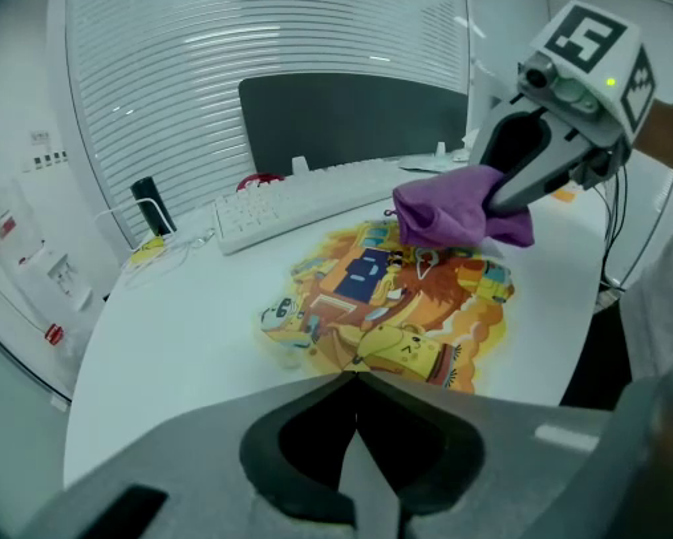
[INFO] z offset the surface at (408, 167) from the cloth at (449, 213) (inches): 13.4
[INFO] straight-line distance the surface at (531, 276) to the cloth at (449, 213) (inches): 4.8
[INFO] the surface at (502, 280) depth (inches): 6.0
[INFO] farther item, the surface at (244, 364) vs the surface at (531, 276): surface at (531, 276)
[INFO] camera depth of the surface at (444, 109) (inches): 22.0
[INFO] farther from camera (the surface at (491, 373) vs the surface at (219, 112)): surface at (219, 112)
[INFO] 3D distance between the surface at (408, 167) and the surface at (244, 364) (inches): 21.4
